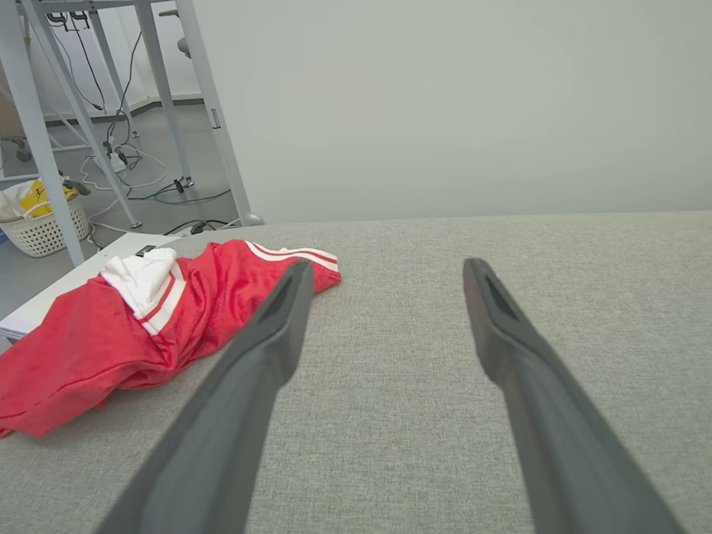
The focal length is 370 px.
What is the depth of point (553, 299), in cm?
31.8
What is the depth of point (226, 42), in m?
0.589
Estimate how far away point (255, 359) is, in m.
0.075
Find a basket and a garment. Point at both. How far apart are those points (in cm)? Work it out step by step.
Basket: at (32, 232), depth: about 116.0 cm
Garment: at (127, 330), depth: about 24.1 cm
Gap across the image: about 94.0 cm
Depth gap = 116.0 - 24.1 = 91.9 cm
Total distance = sqrt(gap across the image^2 + depth gap^2) = sqrt(94.0^2 + 91.9^2) = 131.5 cm
